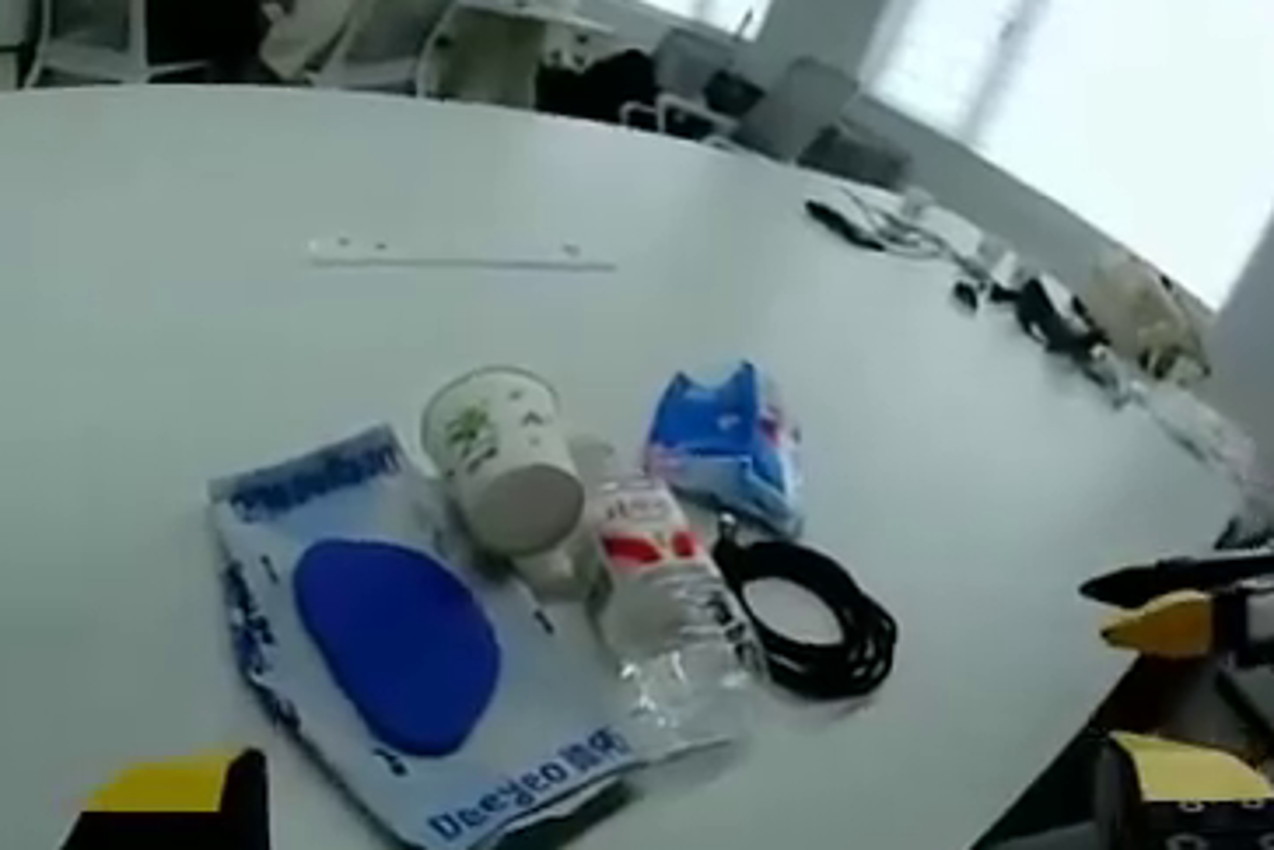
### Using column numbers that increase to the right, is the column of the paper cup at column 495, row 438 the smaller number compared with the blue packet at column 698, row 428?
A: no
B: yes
B: yes

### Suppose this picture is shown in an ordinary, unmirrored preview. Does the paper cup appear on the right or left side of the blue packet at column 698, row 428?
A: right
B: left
B: left

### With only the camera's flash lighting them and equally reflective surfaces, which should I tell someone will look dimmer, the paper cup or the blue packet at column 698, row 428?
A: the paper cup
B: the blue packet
B: the blue packet

